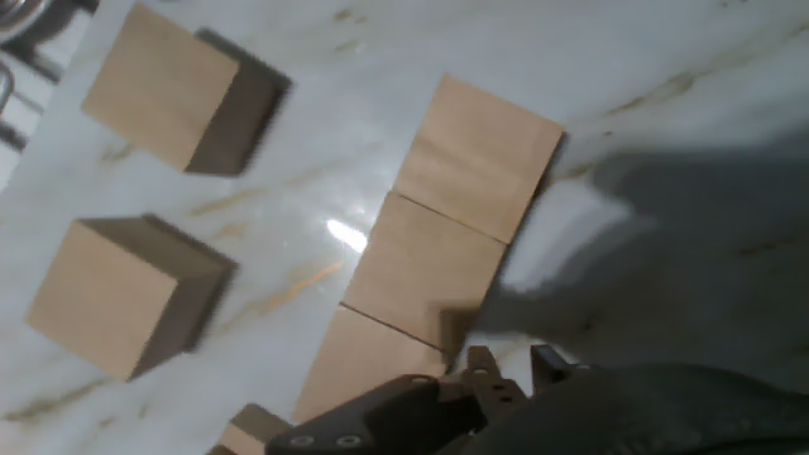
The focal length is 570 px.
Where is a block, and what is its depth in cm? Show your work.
Pixel: (484, 143)
Opposite edges: (418, 131), (537, 186)
Apparent span = √((537 - 418)² + (186 - 131)²) = 131 px
Real span ≈ 5.9 cm
Distance = focal length · real span / apparent span = 570 · 5.9 / 131 = 25.7 cm
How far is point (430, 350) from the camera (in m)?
0.266
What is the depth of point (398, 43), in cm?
31.8
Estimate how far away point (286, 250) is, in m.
0.329
